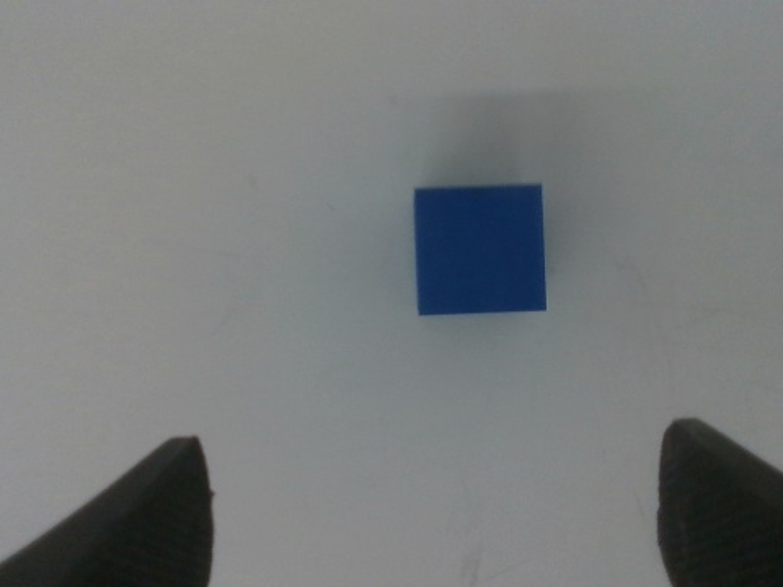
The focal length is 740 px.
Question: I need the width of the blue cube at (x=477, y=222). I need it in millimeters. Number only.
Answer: 48

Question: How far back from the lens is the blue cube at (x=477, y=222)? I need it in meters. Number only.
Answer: 0.282

